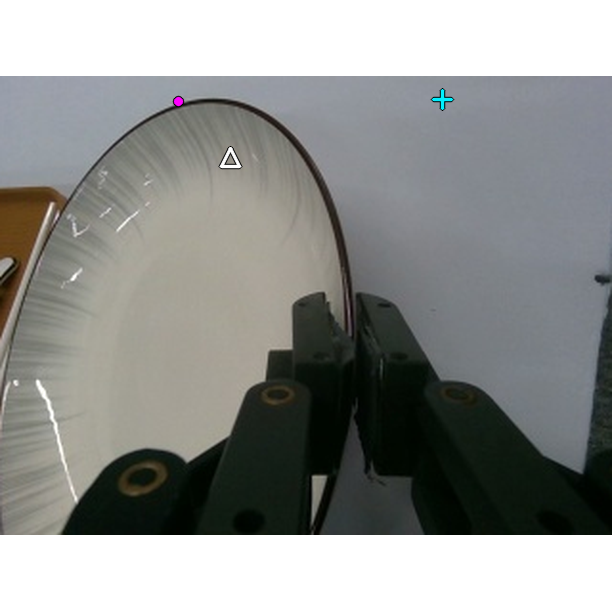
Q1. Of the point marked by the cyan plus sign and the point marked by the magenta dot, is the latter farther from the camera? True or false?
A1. true

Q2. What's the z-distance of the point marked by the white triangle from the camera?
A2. 6.2 inches

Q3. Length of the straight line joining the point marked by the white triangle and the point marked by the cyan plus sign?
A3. 3.1 inches

